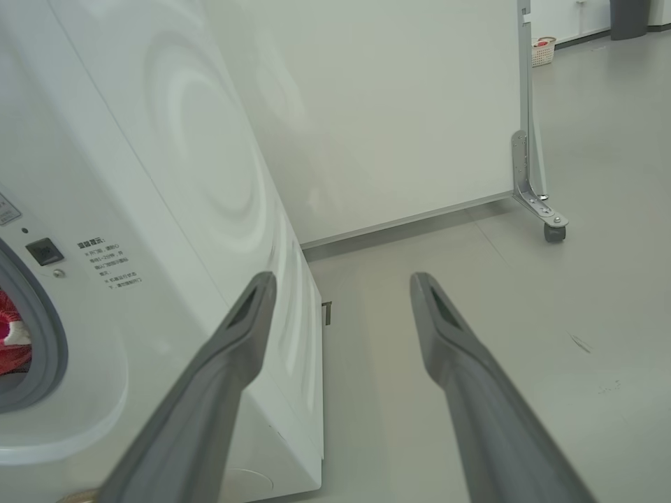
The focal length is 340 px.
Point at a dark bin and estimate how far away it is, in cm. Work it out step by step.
Position in the image: (626, 30)
Edge pixels: (611, 20), (648, 20)
Size in pixels = 648 - 611 = 37 px
Physical size ≈ 24.4 cm
Distance from the camera = focal length · physical size / size in pixels = 340 · 24.4 / 37 = 224.2 cm
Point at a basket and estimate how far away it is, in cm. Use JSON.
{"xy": [542, 46], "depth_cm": 237.4}
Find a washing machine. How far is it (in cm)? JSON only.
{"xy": [73, 158], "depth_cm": 22.5}
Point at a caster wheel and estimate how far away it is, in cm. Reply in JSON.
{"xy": [555, 232], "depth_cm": 79.6}
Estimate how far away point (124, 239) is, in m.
0.254
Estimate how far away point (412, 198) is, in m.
0.915
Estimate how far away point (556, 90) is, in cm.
182.2
